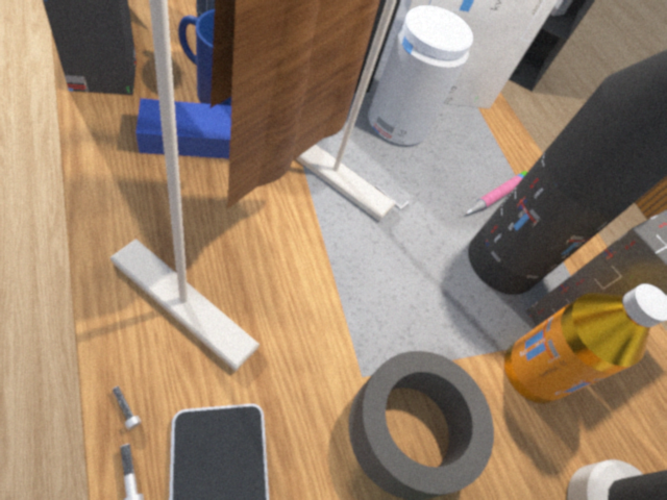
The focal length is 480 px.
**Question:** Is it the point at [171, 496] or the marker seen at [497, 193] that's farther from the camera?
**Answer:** the marker seen at [497, 193]

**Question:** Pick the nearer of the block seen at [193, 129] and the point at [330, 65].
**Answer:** the point at [330, 65]

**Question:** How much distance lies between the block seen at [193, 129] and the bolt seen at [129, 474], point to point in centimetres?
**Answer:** 34 centimeters

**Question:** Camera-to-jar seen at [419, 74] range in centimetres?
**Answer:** 54 centimeters

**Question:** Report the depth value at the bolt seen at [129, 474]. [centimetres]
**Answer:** 36 centimeters

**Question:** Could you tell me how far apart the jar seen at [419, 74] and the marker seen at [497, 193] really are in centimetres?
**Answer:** 18 centimeters

